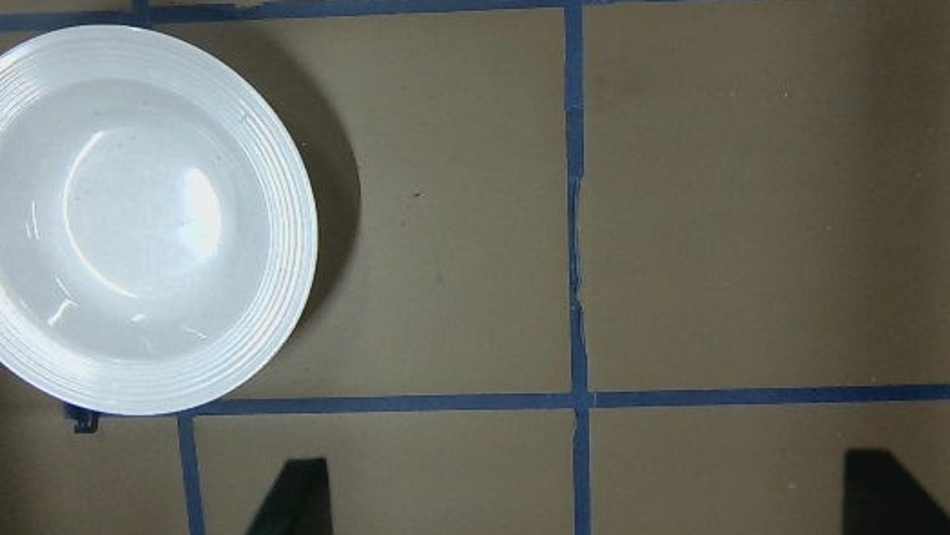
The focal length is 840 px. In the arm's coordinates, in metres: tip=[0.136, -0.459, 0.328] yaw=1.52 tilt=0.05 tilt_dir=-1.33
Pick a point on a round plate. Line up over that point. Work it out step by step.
Round plate: pixel (126, 227)
Spot straight below the gripper: (568, 207)
Gap right in the image ~ -0.259 m
Gap up in the image ~ -0.009 m
Image right, in the arm's axes = (cos(yaw), sin(yaw)) = (cos(1.52), sin(1.52)) = (0.051, 0.999)
Image up, in the arm's axes = (-sin(yaw), cos(yaw)) = (-0.999, 0.051)
Move = gap right * image right + gap up * image up = -0.259 * (0.051, 0.999) + (-0.009) * (-0.999, 0.051) = (-0.004, -0.259) m
New position = tip + move = (0.136, -0.459) + (-0.004, -0.259) = (0.132, -0.718) m
Distance to move = sqrt((-0.004)**2 + (-0.259)**2) = 0.259 m
Lined up already (within 0.02 m)? 0.259 >= 0.02, so no
